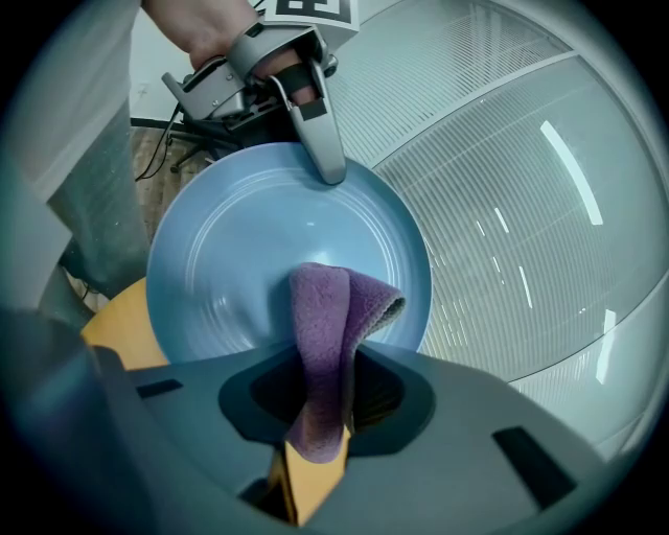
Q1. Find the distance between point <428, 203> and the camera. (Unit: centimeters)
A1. about 52.8 cm

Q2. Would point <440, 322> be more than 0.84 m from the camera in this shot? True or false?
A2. false

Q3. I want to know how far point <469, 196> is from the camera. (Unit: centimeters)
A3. about 43.0 cm

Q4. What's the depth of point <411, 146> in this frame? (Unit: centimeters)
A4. about 52.5 cm

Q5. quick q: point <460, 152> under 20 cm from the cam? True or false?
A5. false

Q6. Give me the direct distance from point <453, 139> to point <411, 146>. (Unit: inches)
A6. about 6.8 in

